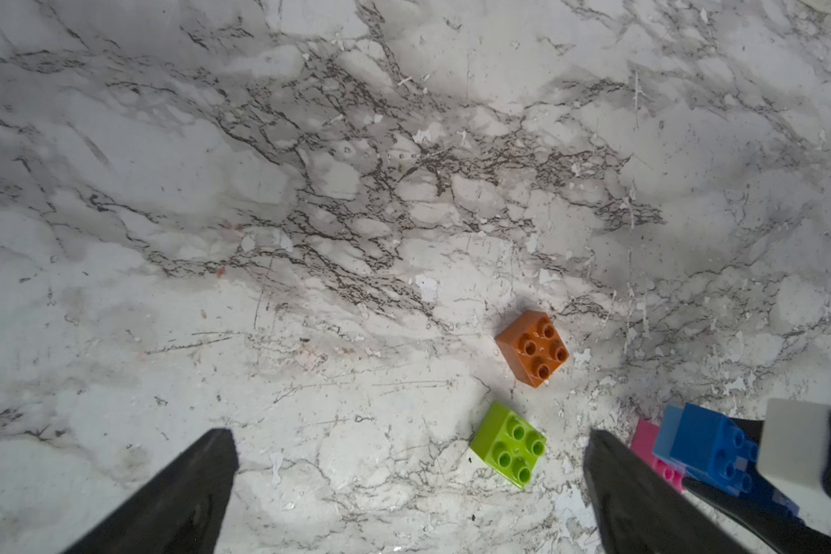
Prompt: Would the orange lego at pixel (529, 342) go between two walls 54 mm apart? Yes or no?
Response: yes

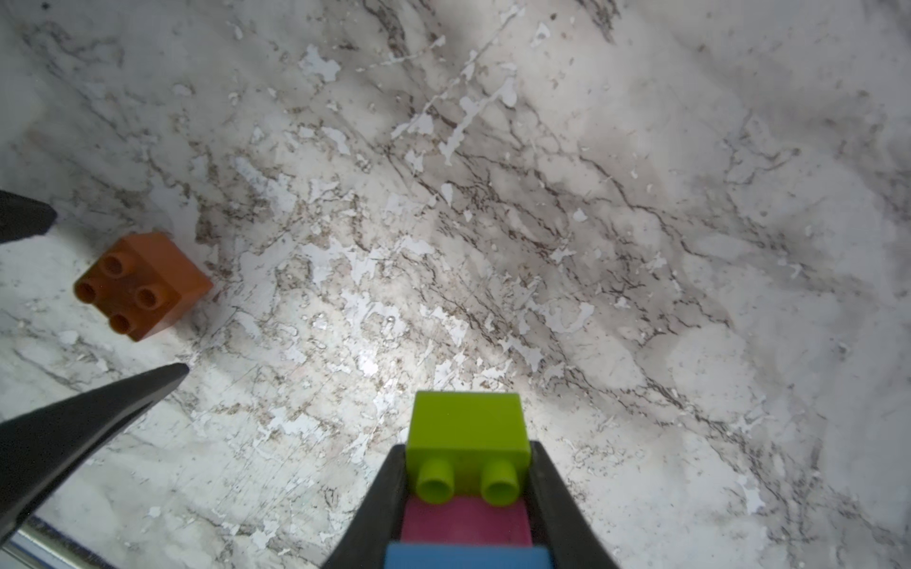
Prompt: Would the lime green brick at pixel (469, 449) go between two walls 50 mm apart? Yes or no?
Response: yes

